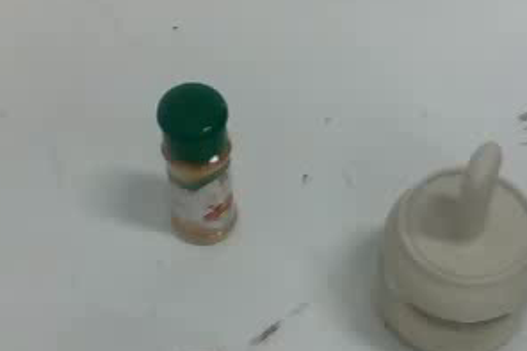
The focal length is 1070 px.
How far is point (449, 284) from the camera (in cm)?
50.8
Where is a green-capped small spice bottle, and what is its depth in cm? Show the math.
Pixel: (191, 111)
Edges: (169, 166), (229, 160)
Apparent span = sqrt((229 - 169)**2 + (166 - 160)**2) = 60 px
Physical span ~ 3.1 cm
Depth = focal length * physical span / apparent span = 1070 * 3.1 / 60 = 55.3 cm
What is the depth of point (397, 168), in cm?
64.1
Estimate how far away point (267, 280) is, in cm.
59.9
